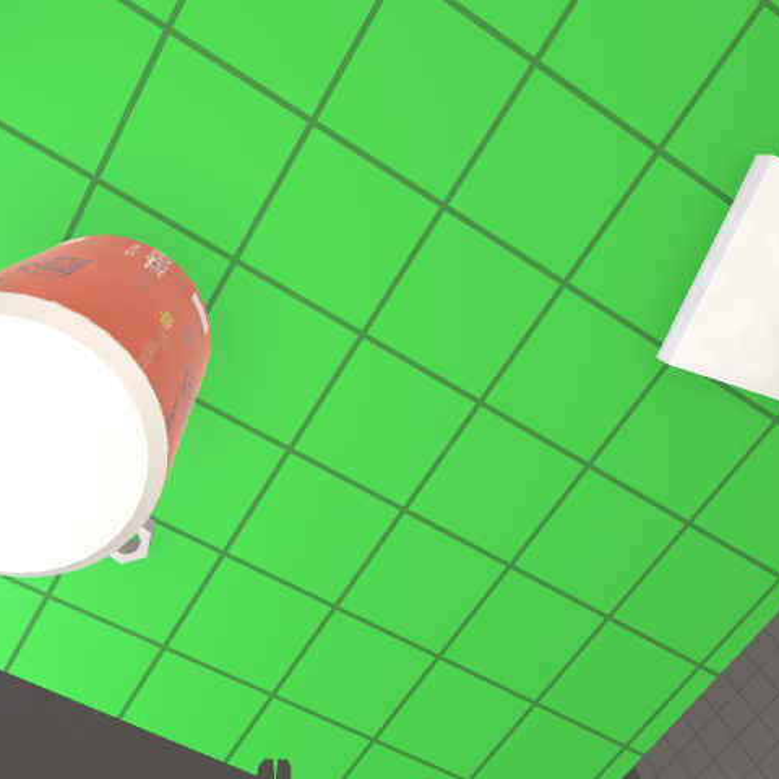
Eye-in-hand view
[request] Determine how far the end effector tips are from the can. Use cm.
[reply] 9.3 cm
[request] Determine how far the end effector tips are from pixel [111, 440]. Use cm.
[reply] 8.0 cm
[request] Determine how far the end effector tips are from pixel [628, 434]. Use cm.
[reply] 22.2 cm
